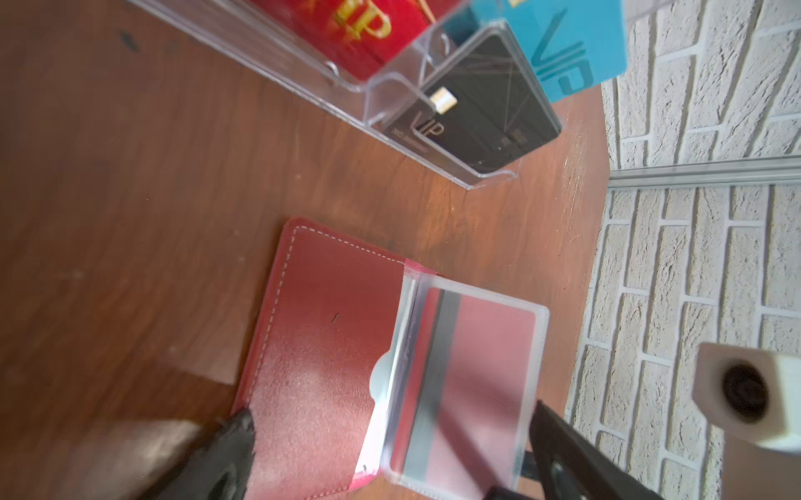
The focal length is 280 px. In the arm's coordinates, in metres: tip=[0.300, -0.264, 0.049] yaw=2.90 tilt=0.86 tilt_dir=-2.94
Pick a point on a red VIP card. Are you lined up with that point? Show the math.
Red VIP card: at (360, 32)
Going straight down, the gripper lands at: (339, 388)
Offset right in the picture ≈ 0.002 m
Offset up in the picture ≈ 0.120 m
Picture right, in the arm's axes = (cos(yaw), sin(yaw)) = (cos(2.90), sin(2.90)) = (-0.971, 0.239)
Picture up, in the arm's axes = (-sin(yaw), cos(yaw)) = (-0.239, -0.971)
Move = offset right · picture right + offset up · picture up = 0.002 · (-0.971, 0.239) + 0.120 · (-0.239, -0.971) = (-0.031, -0.116) m
New position = tip + move = (0.300, -0.264) + (-0.031, -0.116) = (0.269, -0.380) m
Length of the move = √((-0.031)² + (-0.116)²) = 0.120 m
Lined up (within 0.02 m)? 0.120 ≥ 0.02, so no
